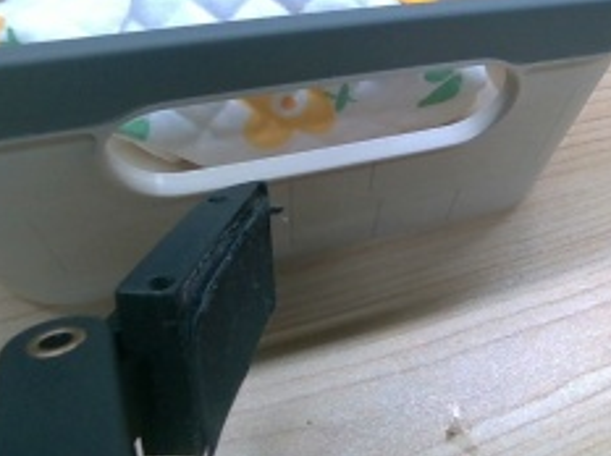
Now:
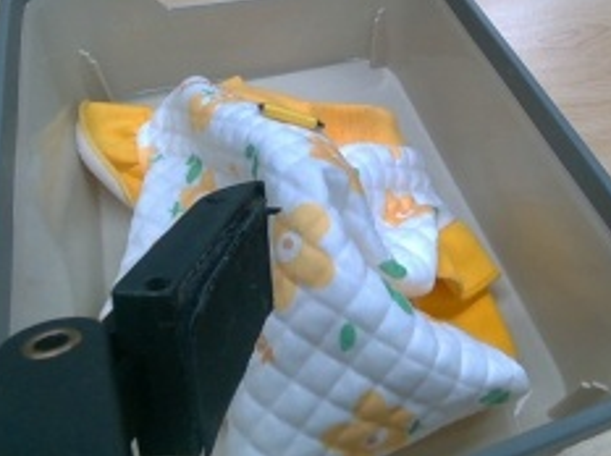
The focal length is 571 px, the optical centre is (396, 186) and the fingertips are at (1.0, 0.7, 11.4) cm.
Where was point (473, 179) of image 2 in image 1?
out of view
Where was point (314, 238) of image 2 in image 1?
out of view
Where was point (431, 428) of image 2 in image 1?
[365, 112]
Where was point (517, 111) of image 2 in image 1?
out of view
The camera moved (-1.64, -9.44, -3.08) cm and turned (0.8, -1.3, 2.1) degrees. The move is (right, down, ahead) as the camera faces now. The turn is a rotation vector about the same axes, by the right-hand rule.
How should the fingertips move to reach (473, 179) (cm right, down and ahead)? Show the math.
Match in image 1: out of view, so can't triangulate
Depth by eye ~ 28.2 cm
Right of the camera = (x - centre x) * depth / focal length = (473 - 396) * 28.2 / 571 = 3.8 cm
Down from the camera = (y - centre y) * depth / focal length = (179 - 186) * 28.2 / 571 = -0.3 cm
From the fingertips = (right, down, depth) - fingertips = (3.8, -0.3, 28.2) - (1.0, 0.7, 11.4) = (2.8, -1.0, 16.8) cm
Is that point where the fingertips would close? no
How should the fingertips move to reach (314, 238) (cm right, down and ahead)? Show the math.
Match in image 1: out of view, so can't triangulate
Depth by eye ~ 16.4 cm
Right of the camera = (x - centre x) * depth / focal length = (314 - 396) * 16.4 / 571 = -2.4 cm
Down from the camera = (y - centre y) * depth / focal length = (238 - 186) * 16.4 / 571 = 1.5 cm
From the fingertips = (right, down, depth) - fingertips = (-2.4, 1.5, 16.4) - (1.0, 0.7, 11.4) = (-3.4, 0.8, 5.0) cm
Is that point where the fingertips would close? no
